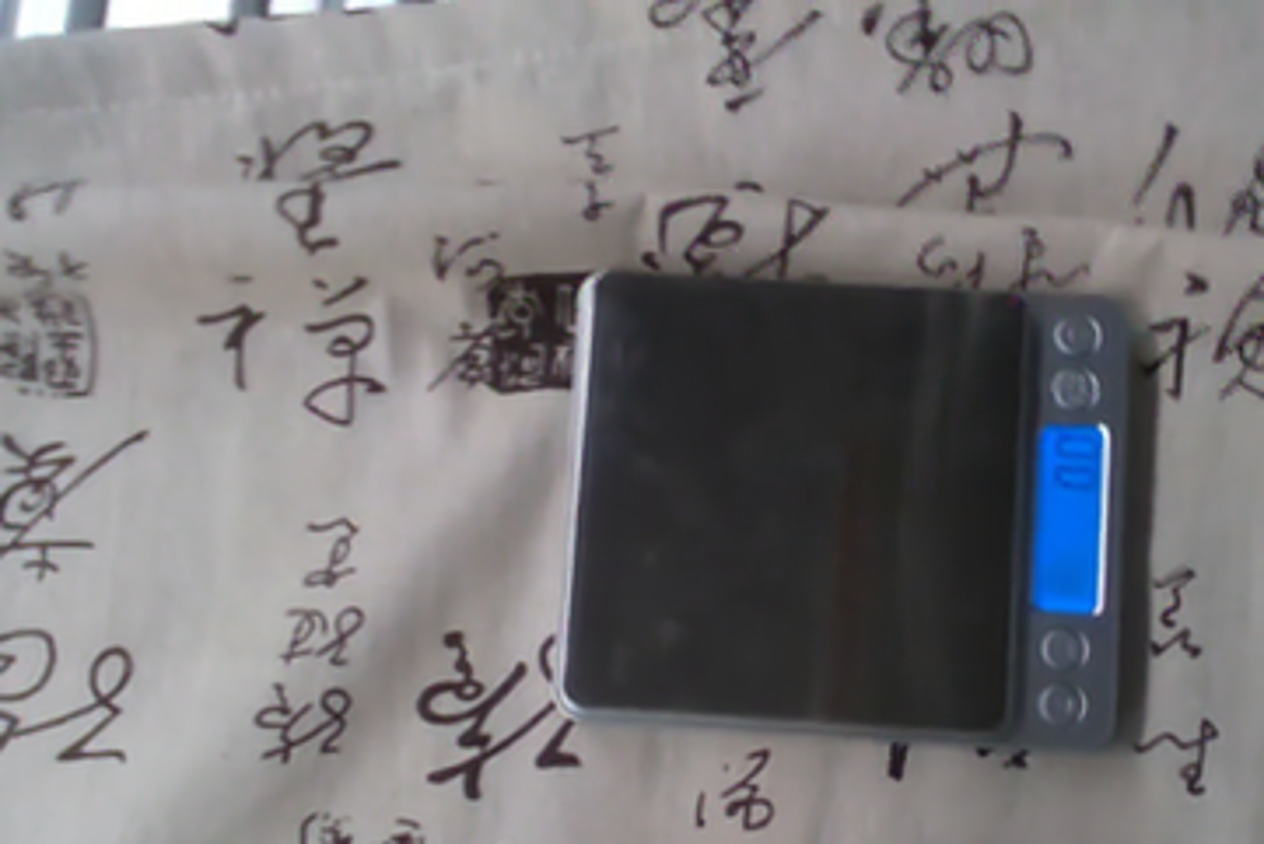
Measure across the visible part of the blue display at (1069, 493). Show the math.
Real span ~ 4.2 cm
Opposite edges: (1066, 611), (1072, 425)
Span in pixels = sqrt((1072 - 1066)**2 + (611 - 425)**2) = 186 px
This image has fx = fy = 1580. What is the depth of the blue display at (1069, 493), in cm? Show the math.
Distance = focal length * real span / span in pixels = 1580 * 4.2 / 186 = 35.7 cm
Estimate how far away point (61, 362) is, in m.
0.369
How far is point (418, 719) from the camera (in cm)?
35.8
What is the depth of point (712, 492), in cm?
35.2
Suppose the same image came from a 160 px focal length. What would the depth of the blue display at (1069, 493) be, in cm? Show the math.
Distance = focal length * real span / span in pixels = 160 * 4.2 / 186 = 3.6 cm
